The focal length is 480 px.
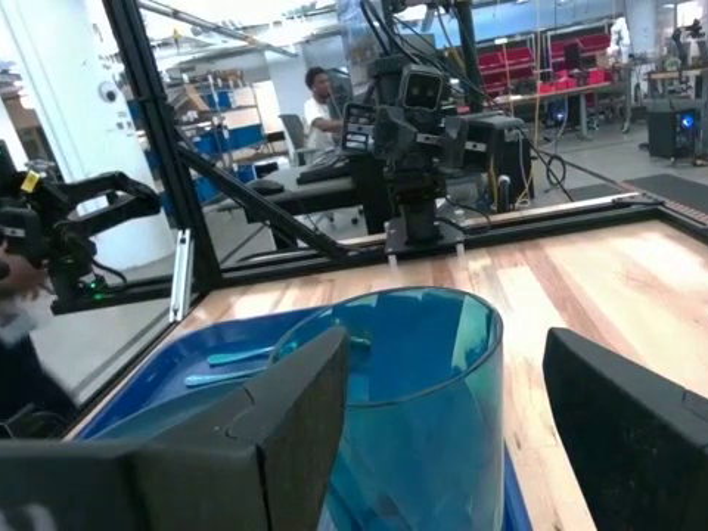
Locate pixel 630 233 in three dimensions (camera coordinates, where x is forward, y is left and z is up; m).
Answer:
(0.680, -0.415, 0.048)

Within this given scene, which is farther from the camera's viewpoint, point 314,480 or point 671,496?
point 314,480

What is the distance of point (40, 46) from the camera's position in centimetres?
381.7

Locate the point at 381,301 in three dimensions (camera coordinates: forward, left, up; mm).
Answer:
(209, -12, -16)

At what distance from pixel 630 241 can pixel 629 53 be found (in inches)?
185.51

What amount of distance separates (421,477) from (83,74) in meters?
4.75

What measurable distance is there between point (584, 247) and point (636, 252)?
73mm

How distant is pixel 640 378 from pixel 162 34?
5269 mm

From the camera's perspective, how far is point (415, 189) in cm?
73.0

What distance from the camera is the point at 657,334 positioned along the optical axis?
423 millimetres

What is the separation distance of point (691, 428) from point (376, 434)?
9.6cm

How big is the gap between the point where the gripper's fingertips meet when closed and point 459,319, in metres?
0.09

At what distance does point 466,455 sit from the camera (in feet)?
0.49

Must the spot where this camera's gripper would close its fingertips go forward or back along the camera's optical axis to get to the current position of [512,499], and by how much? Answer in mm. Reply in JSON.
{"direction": "forward", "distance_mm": 168}

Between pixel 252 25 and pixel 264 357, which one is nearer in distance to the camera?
pixel 264 357

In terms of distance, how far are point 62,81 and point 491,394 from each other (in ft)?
15.28

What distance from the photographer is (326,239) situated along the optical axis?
0.81 meters

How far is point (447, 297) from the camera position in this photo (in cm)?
19.8

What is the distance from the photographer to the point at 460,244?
29.43 inches

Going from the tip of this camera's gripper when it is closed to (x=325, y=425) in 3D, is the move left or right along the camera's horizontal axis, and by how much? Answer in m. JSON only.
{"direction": "left", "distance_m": 0.027}

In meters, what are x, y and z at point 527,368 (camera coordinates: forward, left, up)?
(0.421, -0.158, -0.093)

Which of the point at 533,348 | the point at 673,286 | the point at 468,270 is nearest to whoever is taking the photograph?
the point at 533,348

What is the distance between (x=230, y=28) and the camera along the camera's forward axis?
15.151 ft

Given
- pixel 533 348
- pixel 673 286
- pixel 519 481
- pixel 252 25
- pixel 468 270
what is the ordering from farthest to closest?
pixel 252 25, pixel 468 270, pixel 673 286, pixel 533 348, pixel 519 481

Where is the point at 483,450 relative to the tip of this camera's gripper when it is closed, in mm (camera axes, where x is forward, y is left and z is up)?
(48, -21, -42)

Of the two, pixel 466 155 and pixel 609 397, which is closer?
pixel 609 397

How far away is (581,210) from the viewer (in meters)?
0.79
